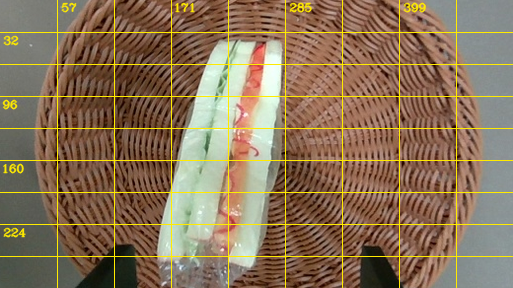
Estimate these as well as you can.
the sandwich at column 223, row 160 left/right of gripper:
Left
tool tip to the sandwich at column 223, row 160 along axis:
0.049 m
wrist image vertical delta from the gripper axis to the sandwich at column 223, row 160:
0.028 m up
